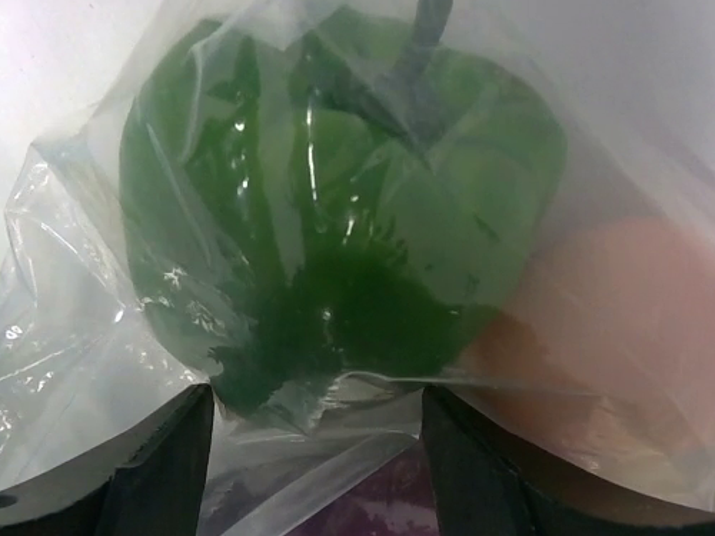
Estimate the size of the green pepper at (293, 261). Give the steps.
Real span ≈ 10.1 cm
Opposite edges: (230, 407), (399, 21)
Span in pixels = √((399 - 230)² + (407 - 21)²) = 421 px
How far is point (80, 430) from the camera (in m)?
0.222
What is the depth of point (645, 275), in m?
0.127
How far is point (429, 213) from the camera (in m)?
0.118
